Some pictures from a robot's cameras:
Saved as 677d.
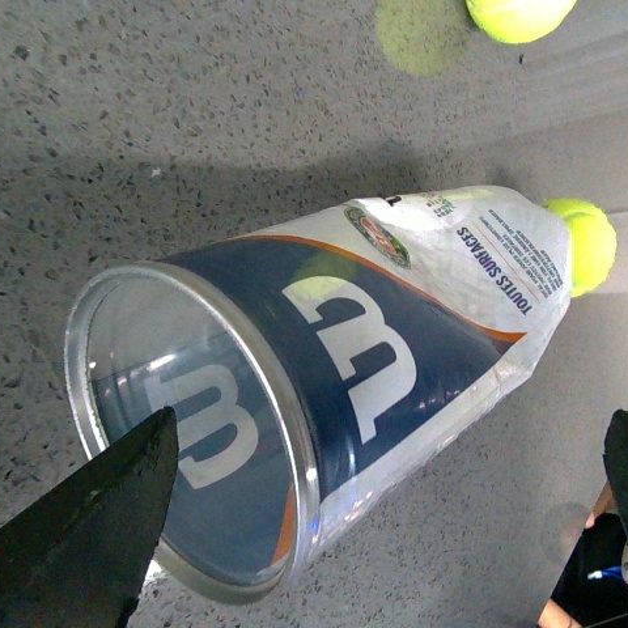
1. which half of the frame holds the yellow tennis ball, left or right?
Right
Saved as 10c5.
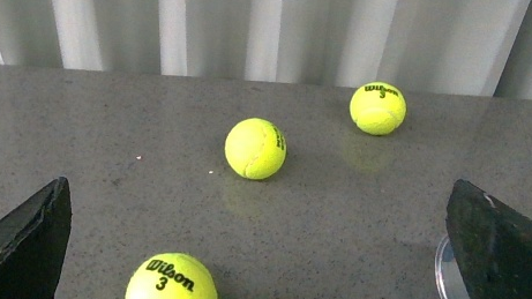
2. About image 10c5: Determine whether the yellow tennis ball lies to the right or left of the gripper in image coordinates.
Left
